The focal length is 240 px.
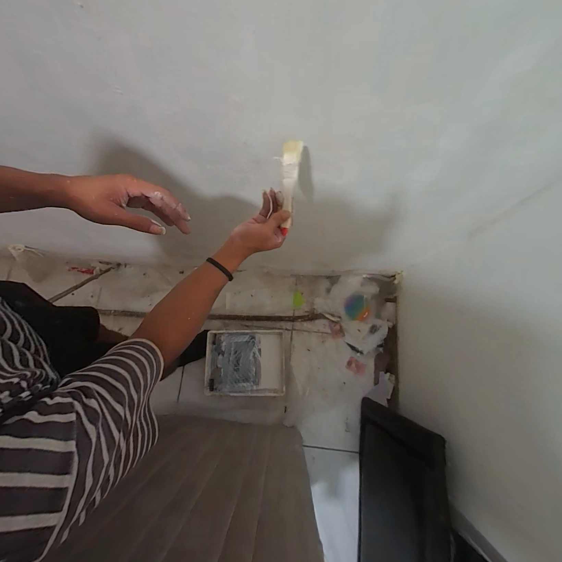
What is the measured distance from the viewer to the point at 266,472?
61.1 centimetres

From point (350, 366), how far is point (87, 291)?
129.2 cm

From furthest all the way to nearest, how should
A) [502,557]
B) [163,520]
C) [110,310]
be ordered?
[110,310], [502,557], [163,520]

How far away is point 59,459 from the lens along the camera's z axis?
0.18 metres

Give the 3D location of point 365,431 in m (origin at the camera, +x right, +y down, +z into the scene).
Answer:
(0.342, 0.611, 0.977)

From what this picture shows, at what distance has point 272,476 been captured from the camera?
1.954 ft

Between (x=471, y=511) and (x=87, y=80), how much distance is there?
4.003 ft

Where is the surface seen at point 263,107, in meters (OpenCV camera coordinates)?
(-0.028, -0.278, 0.386)

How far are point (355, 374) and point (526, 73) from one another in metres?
1.05

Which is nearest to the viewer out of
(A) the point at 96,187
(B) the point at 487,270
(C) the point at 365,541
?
(A) the point at 96,187

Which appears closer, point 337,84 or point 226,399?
point 337,84

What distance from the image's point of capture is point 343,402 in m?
1.06

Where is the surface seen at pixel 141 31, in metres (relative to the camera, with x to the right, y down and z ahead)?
(-0.170, -0.305, 0.294)

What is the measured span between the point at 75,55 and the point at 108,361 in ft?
1.32

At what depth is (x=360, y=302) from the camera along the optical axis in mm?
1149

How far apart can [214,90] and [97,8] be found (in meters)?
0.14

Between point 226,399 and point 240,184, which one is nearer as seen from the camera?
point 240,184

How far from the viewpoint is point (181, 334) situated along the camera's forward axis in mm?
404

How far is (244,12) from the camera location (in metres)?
0.28

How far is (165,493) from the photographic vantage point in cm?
47.2

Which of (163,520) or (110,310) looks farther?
(110,310)

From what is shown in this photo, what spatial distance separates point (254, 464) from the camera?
0.65 m

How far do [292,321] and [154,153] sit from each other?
87.8 cm
